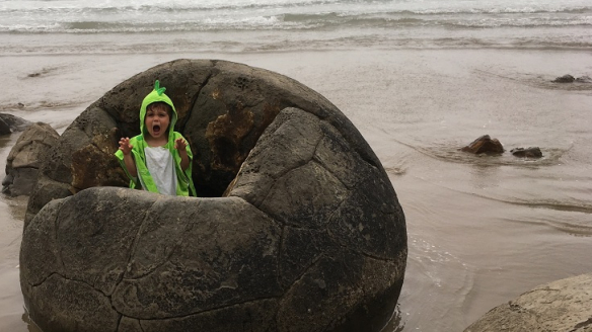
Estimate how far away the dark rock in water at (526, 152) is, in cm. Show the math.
Edges: (510, 152), (542, 152)
True span ~ 31.7 cm
Apparent span = 542 - 510 = 32 px
Focal length ~ 750 px
Depth = focal length * true span / apparent span = 750 * 31.7 / 32 = 743.0 cm
